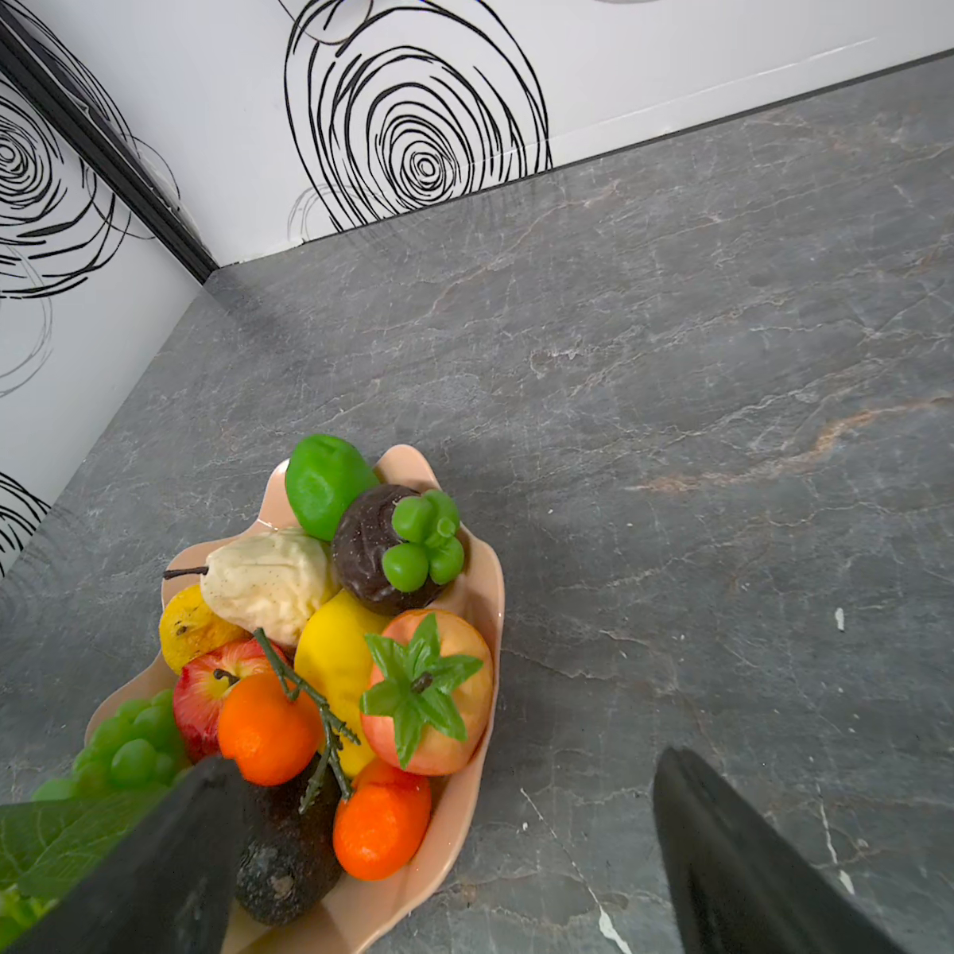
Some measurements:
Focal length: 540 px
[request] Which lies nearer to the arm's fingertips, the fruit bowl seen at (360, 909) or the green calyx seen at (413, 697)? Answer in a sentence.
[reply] The closer one is the green calyx.
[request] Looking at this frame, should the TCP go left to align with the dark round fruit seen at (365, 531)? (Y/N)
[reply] Y
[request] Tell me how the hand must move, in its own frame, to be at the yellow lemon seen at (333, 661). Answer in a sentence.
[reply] You'd move 5.0 centimeters left, 9.8 centimeters down and 12.5 centimeters forward.
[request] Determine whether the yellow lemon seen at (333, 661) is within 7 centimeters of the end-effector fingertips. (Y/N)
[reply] N
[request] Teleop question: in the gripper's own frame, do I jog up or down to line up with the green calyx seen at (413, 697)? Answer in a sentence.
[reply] To aim directly at the green calyx seen at (413, 697), the end effector must shift, in its own frame, down.
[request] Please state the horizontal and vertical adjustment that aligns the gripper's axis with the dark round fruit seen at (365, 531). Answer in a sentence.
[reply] Go 3.5 centimeters left and 4.6 centimeters down.
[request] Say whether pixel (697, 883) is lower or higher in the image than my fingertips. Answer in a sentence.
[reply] In the image, pixel (697, 883) appears lower than the fingertips.
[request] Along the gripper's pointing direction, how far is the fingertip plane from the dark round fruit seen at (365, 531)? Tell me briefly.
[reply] 14.8 centimeters forward.
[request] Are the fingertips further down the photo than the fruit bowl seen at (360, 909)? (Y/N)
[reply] N.
